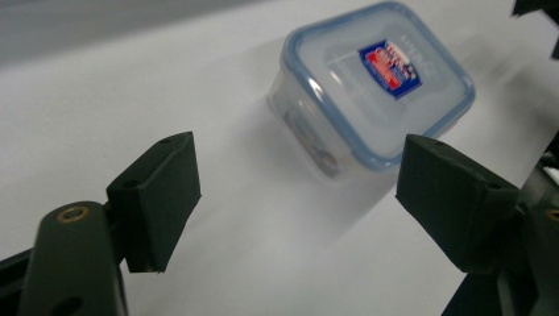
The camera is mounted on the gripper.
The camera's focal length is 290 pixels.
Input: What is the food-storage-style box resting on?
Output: The box is resting on a plain white or light grey surface.
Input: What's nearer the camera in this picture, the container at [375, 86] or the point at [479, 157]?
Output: container at [375, 86]
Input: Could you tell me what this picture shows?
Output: A clear lidded container with a blue rim and a colourful label sits on a pale surface, with dark gripper fingers on either side of the view.
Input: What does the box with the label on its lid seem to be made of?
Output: Clear plastic
